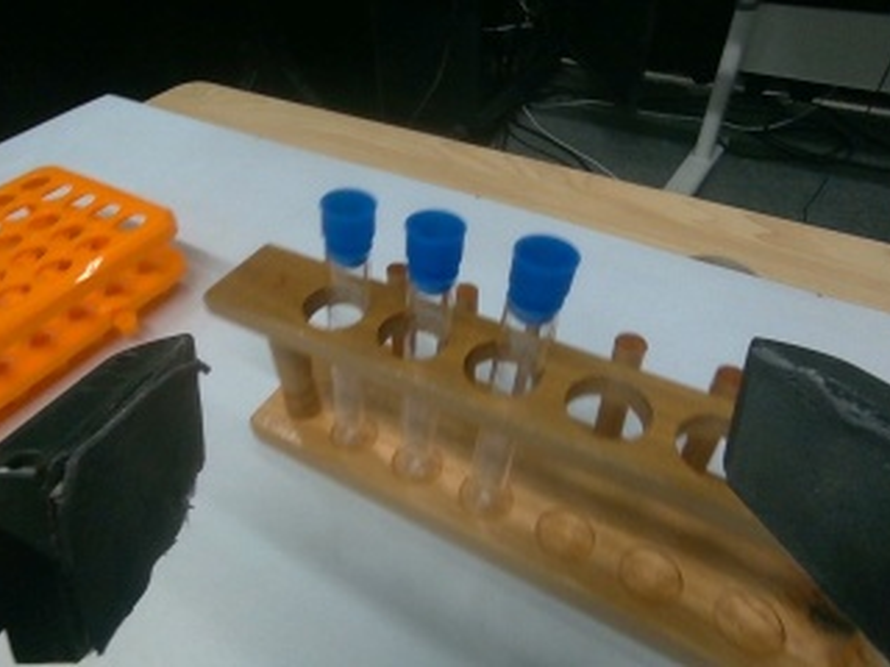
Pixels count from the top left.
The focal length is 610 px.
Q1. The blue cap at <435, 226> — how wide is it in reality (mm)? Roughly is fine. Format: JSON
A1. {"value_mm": 14}

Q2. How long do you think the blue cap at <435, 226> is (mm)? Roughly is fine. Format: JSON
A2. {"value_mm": 22}

